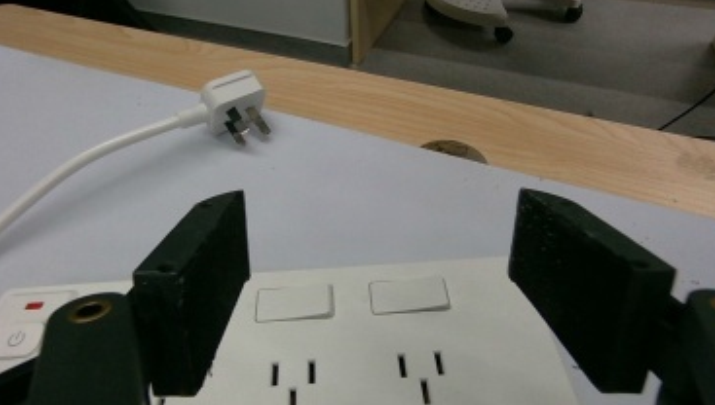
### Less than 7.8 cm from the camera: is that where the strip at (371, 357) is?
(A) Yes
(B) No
B

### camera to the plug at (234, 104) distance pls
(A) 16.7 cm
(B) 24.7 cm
B

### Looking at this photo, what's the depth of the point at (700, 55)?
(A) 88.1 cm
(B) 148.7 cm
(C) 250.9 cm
B

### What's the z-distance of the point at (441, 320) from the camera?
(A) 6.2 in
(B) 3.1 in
A

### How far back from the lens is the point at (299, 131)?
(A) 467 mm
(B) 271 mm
B

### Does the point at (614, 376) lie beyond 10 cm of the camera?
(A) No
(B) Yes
A

